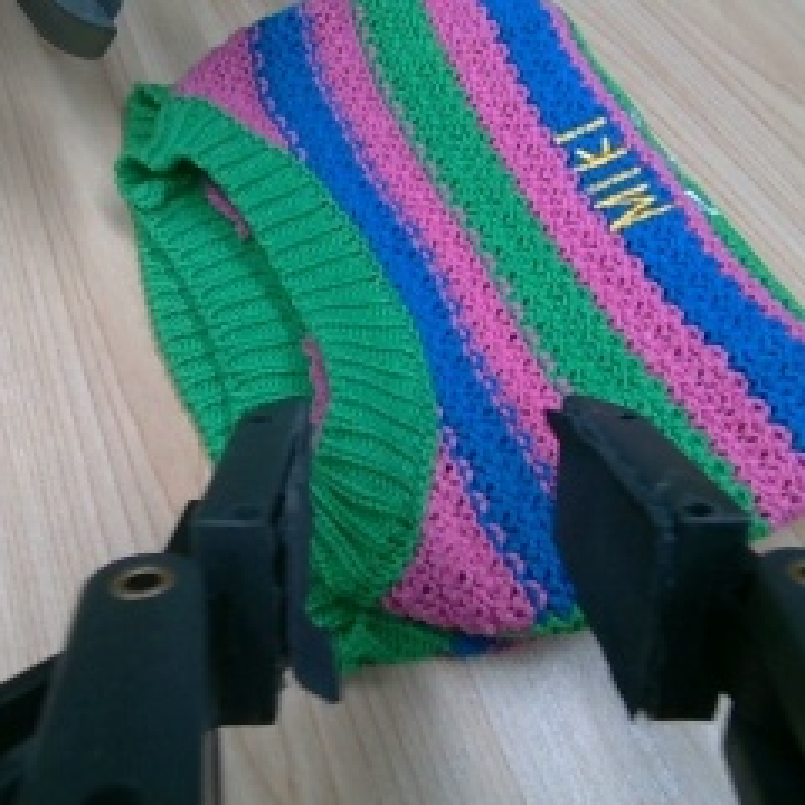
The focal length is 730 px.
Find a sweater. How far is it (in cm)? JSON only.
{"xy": [504, 286], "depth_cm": 15.6}
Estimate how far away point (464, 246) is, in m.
0.160
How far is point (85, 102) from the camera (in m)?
0.191
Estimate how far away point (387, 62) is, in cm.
17.7
